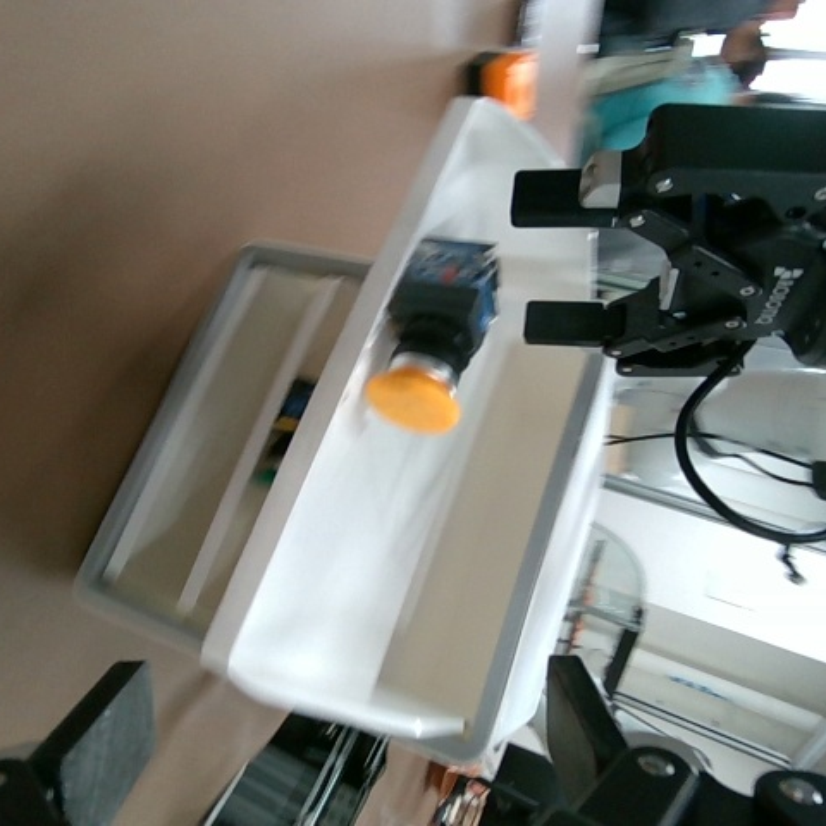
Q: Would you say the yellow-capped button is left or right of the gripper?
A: right
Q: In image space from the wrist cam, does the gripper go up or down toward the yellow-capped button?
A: up
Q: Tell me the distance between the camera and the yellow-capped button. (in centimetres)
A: 25.8 cm
